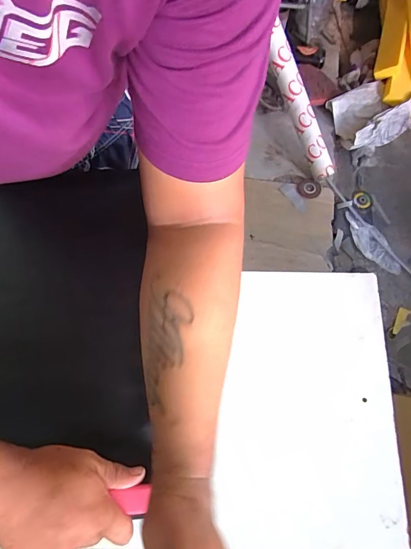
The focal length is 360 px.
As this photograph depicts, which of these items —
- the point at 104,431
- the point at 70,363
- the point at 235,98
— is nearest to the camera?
the point at 235,98

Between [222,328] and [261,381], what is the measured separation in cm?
34.0

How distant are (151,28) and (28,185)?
0.431 meters

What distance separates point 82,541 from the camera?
0.342 meters

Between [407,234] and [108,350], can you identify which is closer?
[108,350]

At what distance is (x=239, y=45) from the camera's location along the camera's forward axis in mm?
243

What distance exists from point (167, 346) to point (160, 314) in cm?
2.9

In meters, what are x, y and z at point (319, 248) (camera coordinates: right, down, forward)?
(0.445, -0.102, 1.410)

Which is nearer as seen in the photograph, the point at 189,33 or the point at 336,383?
the point at 189,33

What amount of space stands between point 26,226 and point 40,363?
21.5cm

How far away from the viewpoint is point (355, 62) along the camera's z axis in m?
1.871

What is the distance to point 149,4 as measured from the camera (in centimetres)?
20.8

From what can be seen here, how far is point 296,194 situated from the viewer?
1.550 metres

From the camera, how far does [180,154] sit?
0.287m

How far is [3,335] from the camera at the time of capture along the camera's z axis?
0.512m

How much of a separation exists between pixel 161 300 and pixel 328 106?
169.6cm

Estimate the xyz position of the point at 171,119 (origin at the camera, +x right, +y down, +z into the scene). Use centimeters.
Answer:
(-2.5, -11.6, 26.9)

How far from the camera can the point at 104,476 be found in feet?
1.239

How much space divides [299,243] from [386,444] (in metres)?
0.942

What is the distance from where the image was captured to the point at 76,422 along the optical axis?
473 mm

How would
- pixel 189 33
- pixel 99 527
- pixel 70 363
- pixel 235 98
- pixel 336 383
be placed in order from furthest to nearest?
pixel 336 383
pixel 70 363
pixel 99 527
pixel 235 98
pixel 189 33

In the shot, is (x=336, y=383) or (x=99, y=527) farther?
(x=336, y=383)

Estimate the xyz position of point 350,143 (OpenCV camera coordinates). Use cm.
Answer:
(65.9, -59.3, 164.1)
